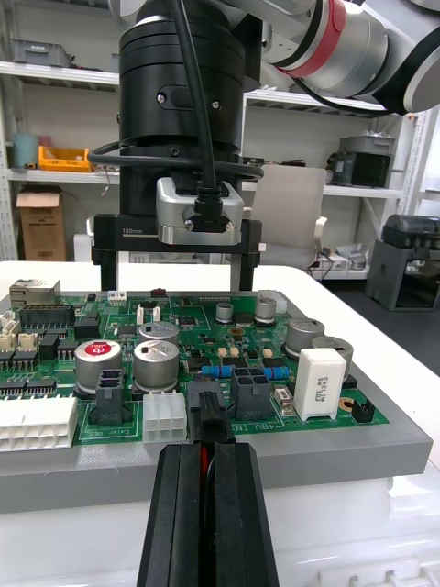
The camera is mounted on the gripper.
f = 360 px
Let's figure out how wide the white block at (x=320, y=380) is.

Approximately 1.7 centimetres.

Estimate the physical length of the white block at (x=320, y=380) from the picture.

Approximately 2.6 centimetres.

